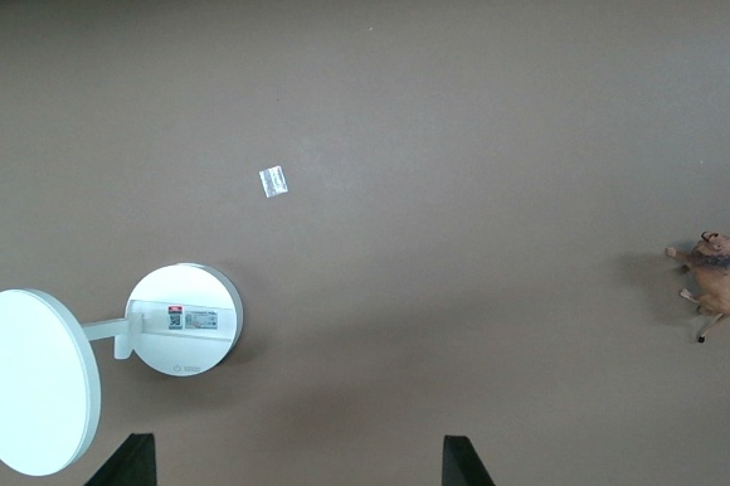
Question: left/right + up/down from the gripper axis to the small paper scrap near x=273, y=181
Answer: Move the gripper 5.3 centimetres left and 11.7 centimetres up.

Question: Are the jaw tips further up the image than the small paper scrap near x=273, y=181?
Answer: No.

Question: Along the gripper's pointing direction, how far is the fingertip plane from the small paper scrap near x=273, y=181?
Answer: Around 38.2 centimetres to go.

